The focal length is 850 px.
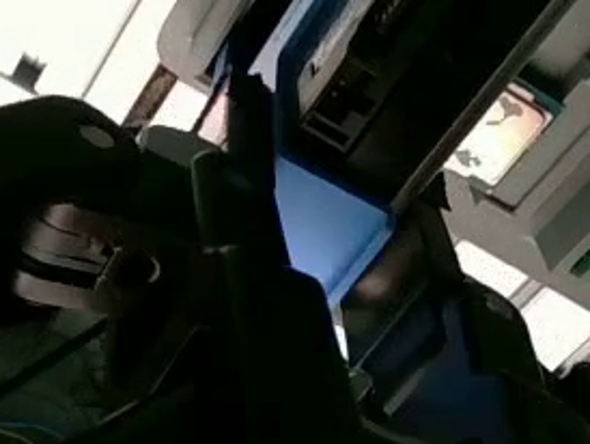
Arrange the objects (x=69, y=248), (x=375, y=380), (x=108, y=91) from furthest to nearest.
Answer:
(x=108, y=91) → (x=375, y=380) → (x=69, y=248)

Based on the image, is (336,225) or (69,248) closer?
(69,248)

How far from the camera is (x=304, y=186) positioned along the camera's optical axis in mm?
129

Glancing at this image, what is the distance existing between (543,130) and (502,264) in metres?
0.065

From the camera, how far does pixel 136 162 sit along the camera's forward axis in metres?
0.111

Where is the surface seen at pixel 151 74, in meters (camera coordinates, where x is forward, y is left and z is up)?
(0.285, 0.048, 0.050)

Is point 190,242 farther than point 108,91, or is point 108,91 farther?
point 108,91

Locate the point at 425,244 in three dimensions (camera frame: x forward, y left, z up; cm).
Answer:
(13.3, -2.0, -0.4)

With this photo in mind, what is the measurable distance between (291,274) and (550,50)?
20.2 cm

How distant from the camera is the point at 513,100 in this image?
270mm

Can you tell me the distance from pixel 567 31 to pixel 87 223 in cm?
21.1

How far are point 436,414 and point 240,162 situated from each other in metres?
0.043

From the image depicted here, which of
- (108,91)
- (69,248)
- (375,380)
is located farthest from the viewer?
(108,91)

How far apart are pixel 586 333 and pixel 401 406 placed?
0.811 ft

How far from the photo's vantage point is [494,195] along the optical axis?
0.290 m

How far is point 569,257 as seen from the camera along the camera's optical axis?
0.287 metres

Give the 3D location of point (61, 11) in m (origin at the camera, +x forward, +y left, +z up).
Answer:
(0.273, 0.076, 0.068)

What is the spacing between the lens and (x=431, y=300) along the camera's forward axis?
124 millimetres

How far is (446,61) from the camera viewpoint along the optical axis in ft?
0.421

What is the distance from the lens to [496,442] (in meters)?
0.095

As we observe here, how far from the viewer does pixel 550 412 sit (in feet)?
0.323

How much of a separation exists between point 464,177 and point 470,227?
0.98 inches

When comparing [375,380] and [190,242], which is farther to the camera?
[375,380]
